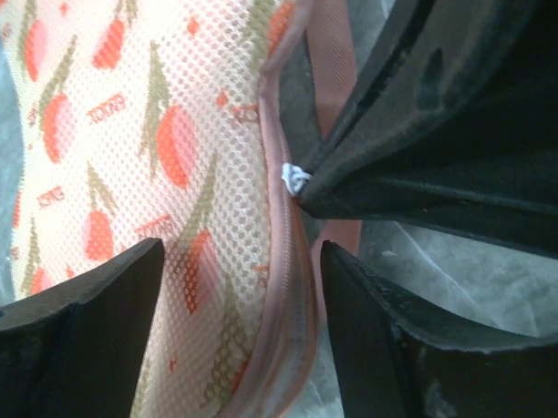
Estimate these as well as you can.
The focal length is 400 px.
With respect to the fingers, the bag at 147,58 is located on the left.
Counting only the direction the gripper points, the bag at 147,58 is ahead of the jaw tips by 6.1 centimeters.
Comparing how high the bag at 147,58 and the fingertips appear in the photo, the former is higher.
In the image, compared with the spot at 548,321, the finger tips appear higher.
